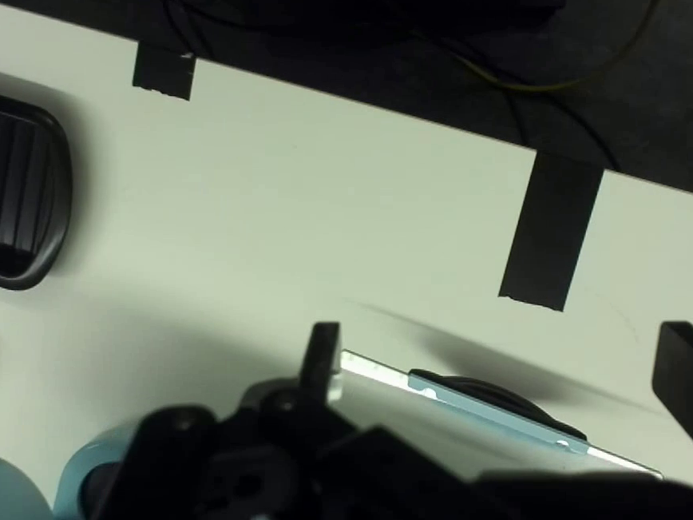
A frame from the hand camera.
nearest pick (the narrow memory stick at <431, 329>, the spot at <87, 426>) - Not found
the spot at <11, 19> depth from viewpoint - 20 in
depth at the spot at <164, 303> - 20 in
